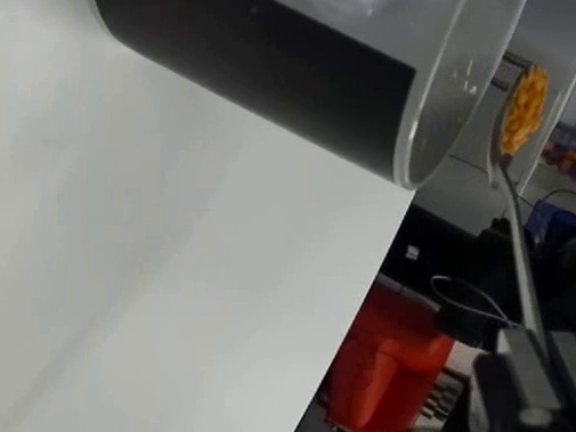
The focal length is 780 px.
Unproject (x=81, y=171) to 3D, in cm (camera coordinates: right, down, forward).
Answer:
(-6.5, -1.3, 26.2)

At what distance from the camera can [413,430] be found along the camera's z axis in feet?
0.387

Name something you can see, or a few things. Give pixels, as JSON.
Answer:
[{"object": "spoon", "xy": [518, 239]}]

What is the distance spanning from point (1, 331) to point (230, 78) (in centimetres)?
11.6

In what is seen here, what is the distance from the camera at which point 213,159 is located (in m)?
0.344

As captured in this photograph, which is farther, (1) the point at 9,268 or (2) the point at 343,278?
(2) the point at 343,278

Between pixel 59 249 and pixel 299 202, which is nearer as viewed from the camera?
pixel 59 249

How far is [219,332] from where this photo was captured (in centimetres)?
45.2

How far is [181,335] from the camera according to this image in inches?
15.95

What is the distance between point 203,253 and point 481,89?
0.173 metres

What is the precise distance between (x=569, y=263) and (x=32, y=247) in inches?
66.71

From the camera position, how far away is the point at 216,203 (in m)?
0.368

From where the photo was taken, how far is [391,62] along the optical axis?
18.4 cm

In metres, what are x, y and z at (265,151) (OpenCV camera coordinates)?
(-0.010, -0.031, 0.390)

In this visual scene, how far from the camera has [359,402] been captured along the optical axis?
15.671ft

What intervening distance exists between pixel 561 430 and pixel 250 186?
294 mm

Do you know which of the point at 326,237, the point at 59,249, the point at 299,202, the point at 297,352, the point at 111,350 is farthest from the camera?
the point at 297,352

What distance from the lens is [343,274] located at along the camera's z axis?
0.676 metres
